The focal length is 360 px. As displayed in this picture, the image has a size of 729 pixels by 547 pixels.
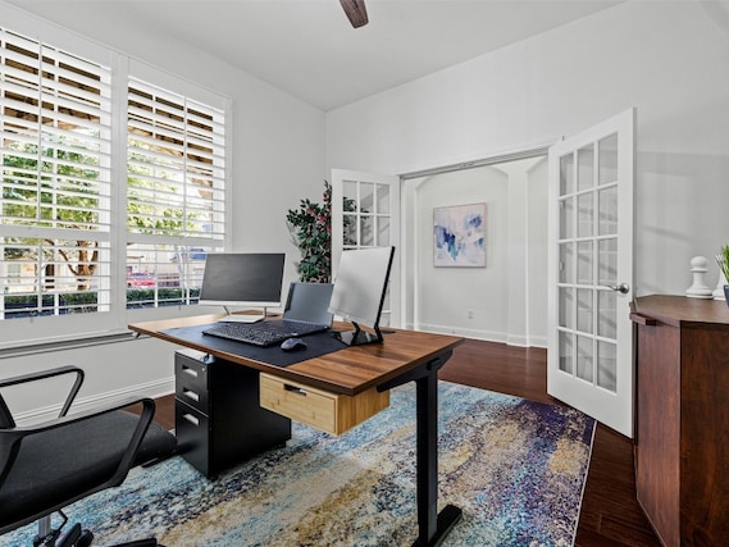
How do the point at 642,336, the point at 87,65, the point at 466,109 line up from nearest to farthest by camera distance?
the point at 642,336, the point at 87,65, the point at 466,109

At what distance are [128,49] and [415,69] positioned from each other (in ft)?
8.07

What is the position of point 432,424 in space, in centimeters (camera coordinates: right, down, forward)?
(26, 57, 136)

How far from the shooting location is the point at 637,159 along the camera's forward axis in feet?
8.03

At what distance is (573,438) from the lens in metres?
2.20

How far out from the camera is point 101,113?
2.60m

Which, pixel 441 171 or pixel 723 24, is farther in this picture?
pixel 441 171

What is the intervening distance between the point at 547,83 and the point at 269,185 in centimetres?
271

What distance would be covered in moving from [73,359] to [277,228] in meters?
2.07

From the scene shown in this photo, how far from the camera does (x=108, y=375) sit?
2684 millimetres

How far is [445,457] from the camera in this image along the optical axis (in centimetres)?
200

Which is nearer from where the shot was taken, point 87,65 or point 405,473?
point 405,473

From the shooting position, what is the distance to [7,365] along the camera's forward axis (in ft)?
7.38

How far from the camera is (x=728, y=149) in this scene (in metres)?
2.24

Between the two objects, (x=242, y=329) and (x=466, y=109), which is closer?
(x=242, y=329)

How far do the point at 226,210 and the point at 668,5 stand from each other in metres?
3.68

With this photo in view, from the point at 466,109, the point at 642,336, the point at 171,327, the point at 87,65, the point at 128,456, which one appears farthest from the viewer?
the point at 466,109

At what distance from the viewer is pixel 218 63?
3.34m

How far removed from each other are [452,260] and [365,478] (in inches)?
155

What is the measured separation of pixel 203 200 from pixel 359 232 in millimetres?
1528

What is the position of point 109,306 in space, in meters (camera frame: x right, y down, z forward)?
(-1.91, 0.25, 2.69)

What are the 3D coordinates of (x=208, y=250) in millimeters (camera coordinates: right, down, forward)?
(-1447, -213, 3329)

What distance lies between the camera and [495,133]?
10.6ft
